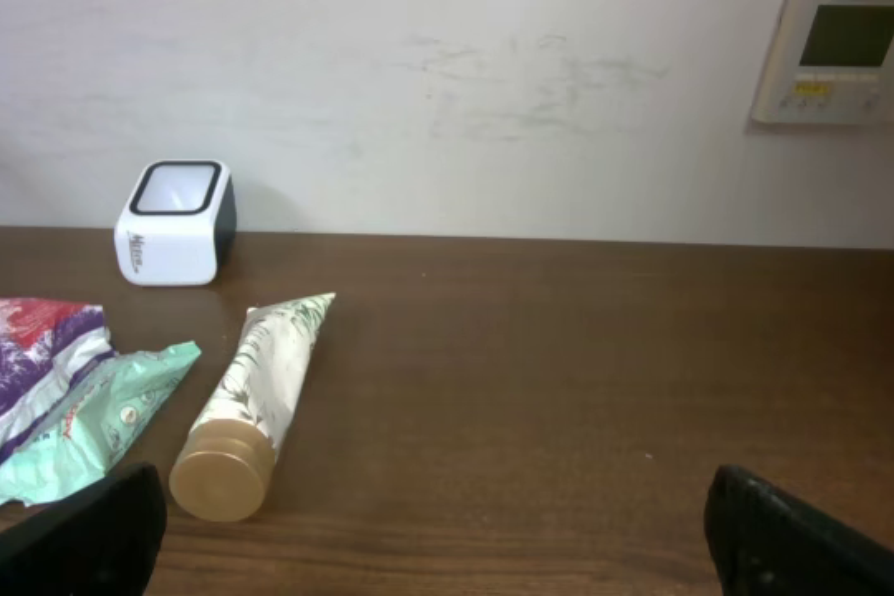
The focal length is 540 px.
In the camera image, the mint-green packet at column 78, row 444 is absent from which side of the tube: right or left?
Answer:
Right.
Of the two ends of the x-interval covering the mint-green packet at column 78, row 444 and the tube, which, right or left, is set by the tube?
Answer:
Right.
